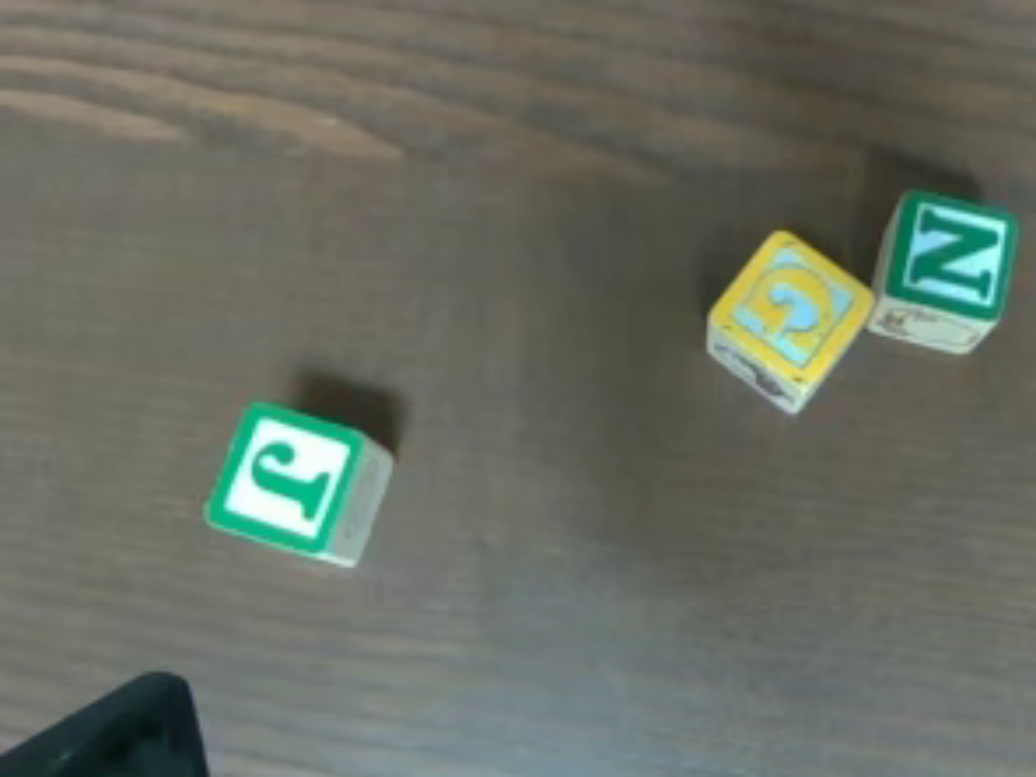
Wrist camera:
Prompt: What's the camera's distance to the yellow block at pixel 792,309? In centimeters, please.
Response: 27.3 centimeters

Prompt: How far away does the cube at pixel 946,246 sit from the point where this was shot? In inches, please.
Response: 10.9 inches

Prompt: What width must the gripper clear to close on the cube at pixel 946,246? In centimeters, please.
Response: 3.1 centimeters

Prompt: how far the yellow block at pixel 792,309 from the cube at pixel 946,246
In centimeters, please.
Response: 4.1 centimeters

